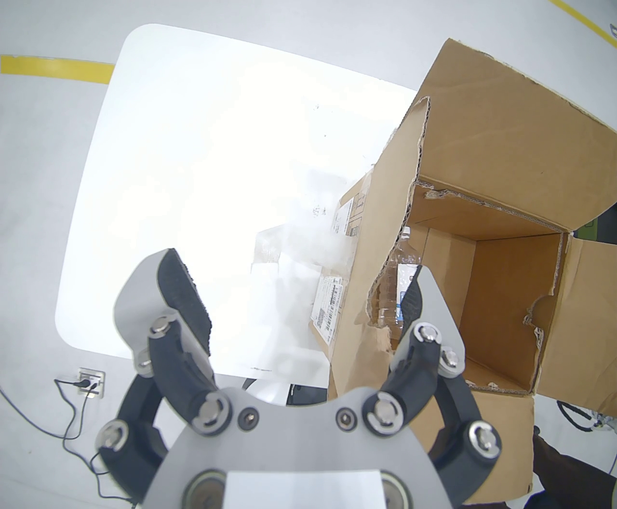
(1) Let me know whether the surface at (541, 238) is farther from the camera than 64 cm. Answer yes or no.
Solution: no
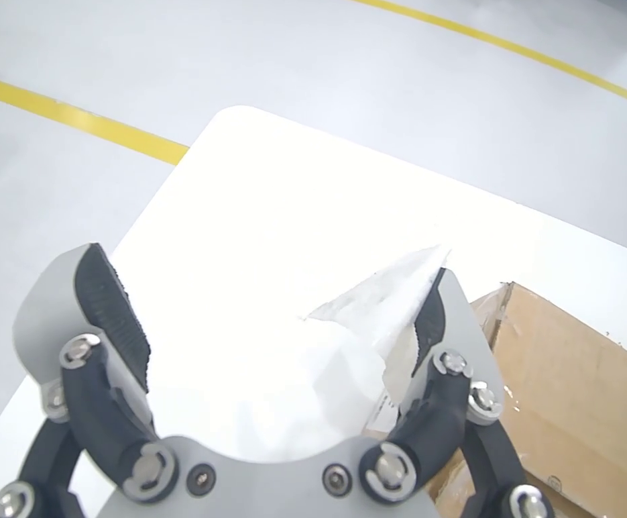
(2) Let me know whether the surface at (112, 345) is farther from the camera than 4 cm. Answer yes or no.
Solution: yes
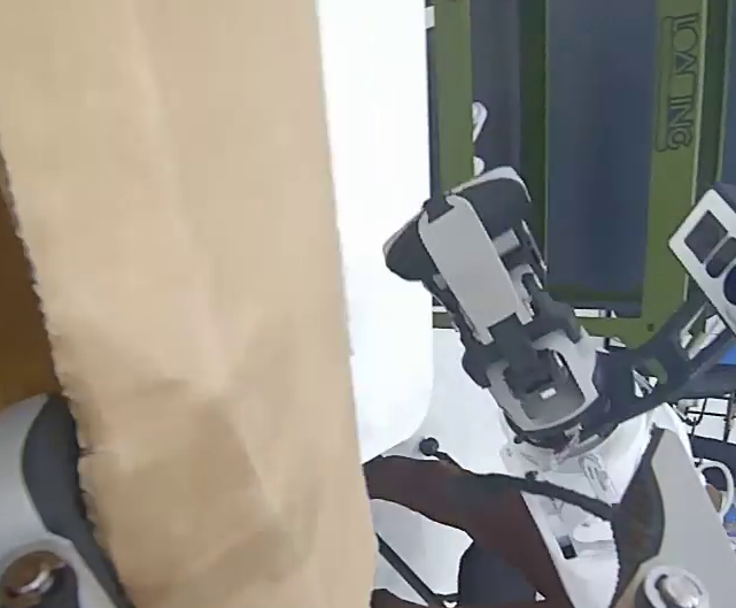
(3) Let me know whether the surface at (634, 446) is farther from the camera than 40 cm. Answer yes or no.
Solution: no
